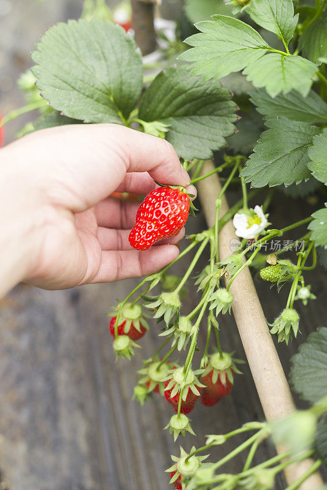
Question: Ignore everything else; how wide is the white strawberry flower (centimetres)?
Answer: 2.1 centimetres.

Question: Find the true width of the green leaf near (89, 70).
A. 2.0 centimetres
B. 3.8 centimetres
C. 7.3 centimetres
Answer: C.

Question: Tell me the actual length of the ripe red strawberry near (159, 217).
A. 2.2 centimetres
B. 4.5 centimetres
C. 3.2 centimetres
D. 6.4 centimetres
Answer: B.

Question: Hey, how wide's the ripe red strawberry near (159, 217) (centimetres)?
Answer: 2.8 centimetres.

